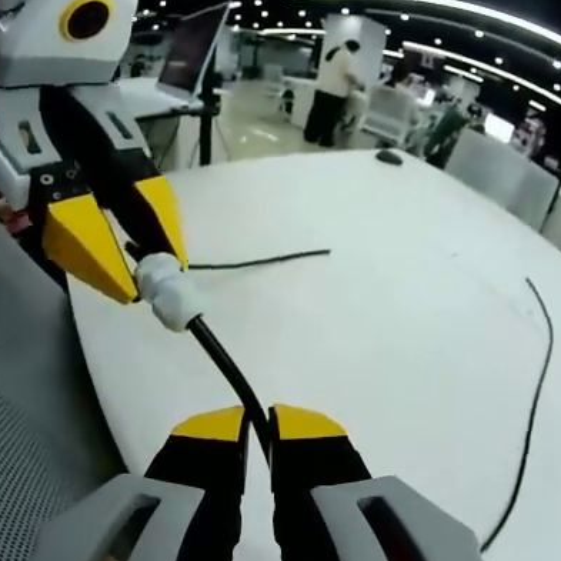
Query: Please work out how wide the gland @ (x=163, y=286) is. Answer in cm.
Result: Approx. 1.9cm
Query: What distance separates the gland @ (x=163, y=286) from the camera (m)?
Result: Approx. 0.109m
